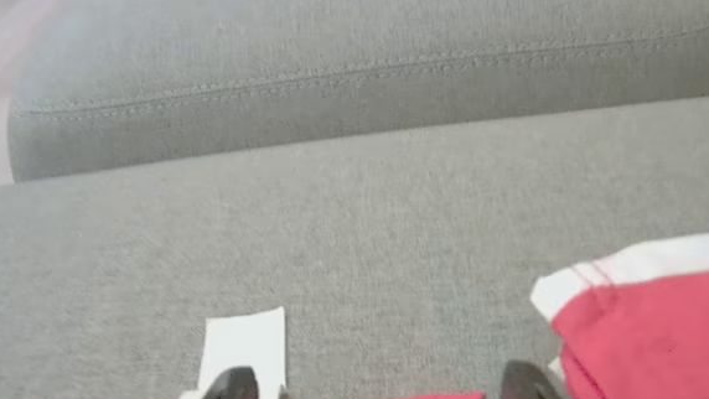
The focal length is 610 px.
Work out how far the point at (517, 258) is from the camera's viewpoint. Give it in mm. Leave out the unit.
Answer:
198
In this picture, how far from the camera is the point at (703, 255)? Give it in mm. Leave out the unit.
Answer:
141
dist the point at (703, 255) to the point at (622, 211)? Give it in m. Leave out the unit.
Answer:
0.074
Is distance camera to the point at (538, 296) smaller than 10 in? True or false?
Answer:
True
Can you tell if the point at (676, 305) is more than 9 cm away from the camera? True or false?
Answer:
True
